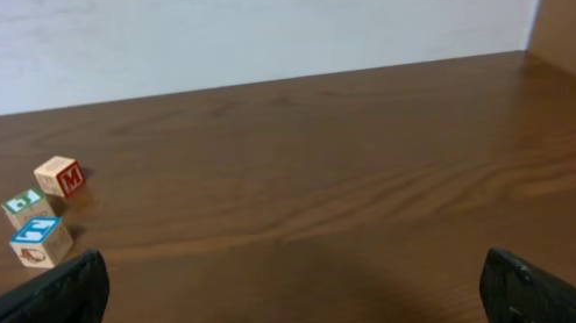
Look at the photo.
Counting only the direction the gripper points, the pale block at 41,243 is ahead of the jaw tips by 17.1cm.
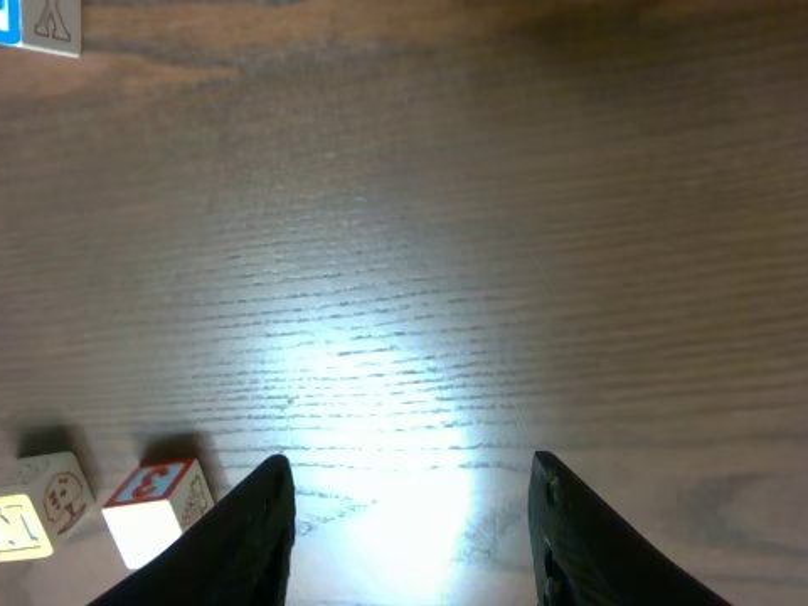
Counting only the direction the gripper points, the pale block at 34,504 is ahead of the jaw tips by 9.2cm.
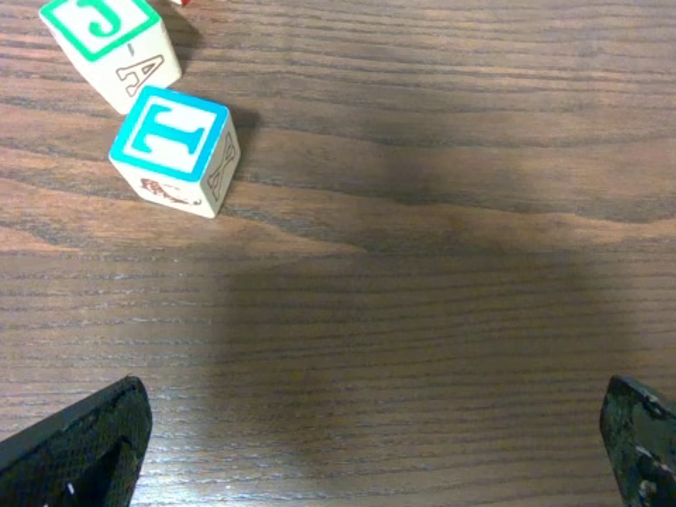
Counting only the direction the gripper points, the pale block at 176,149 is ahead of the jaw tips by 7.7cm.
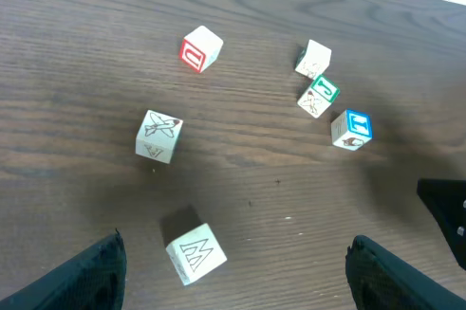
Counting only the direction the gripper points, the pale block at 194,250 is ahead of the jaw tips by 8.7cm.
